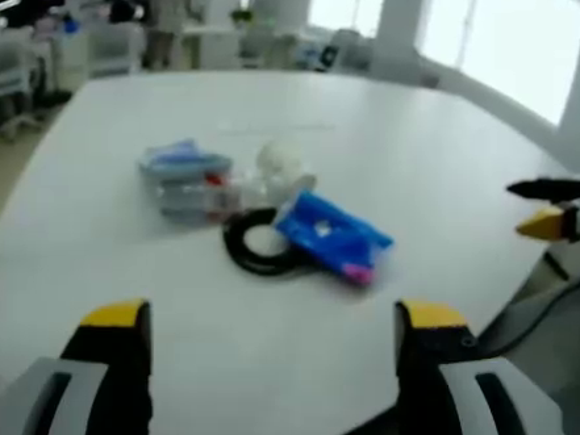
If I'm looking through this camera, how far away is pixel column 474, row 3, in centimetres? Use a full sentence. Relative to the camera, pixel column 474, row 3 sits at a depth of 155.0 cm.
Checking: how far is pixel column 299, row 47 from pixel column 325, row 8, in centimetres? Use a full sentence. The direct distance between pixel column 299, row 47 and pixel column 325, row 8 works out to 149.9 cm.
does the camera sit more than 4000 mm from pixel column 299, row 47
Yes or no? No.
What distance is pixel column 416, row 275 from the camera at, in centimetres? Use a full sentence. Pixel column 416, row 275 sits 34.1 cm from the camera.
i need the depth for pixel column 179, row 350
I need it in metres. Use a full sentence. The distance between the lens and pixel column 179, row 350 is 0.222 m.
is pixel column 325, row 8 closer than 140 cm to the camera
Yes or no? No.
